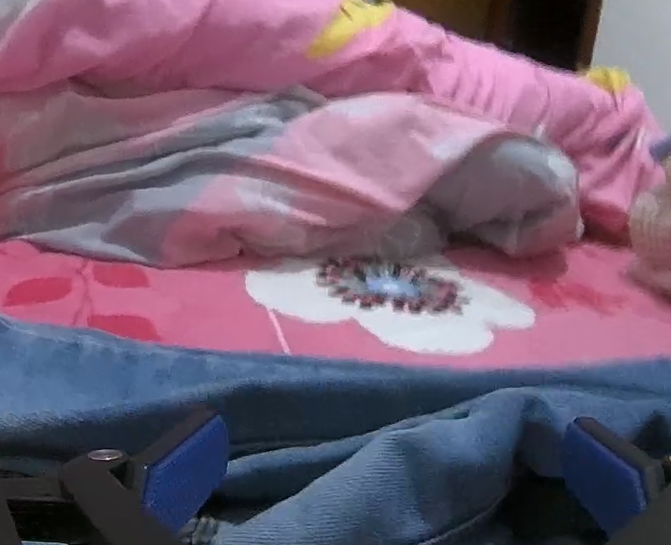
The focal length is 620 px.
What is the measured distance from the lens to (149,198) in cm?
47.8

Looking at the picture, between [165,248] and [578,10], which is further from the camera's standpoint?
[578,10]

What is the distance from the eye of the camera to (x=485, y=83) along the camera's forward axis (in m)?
0.713

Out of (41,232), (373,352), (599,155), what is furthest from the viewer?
(599,155)

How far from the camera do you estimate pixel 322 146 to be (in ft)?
1.781

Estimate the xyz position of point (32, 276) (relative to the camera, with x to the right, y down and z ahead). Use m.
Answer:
(-0.216, 0.002, 0.408)

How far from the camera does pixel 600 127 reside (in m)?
0.835

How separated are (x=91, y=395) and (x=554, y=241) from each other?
553mm

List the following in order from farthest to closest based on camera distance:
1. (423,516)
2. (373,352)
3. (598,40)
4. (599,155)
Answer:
(598,40)
(599,155)
(373,352)
(423,516)

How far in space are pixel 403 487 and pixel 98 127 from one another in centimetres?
41.0

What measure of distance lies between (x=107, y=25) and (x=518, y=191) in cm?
40.8

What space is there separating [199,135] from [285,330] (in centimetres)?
19.7

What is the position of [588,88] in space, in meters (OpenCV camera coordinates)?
(0.362, -0.269, 0.826)

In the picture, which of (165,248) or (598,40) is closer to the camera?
(165,248)

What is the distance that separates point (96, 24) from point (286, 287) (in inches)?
10.06

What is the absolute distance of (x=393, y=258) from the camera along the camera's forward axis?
0.601m

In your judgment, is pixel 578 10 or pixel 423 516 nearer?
pixel 423 516

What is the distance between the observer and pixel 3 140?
419 millimetres

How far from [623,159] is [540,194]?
0.352 metres

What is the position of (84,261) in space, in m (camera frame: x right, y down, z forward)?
(-0.195, -0.009, 0.457)

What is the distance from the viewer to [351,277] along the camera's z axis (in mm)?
533

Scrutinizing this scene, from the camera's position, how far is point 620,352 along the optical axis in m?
0.465

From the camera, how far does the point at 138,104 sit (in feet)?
1.575
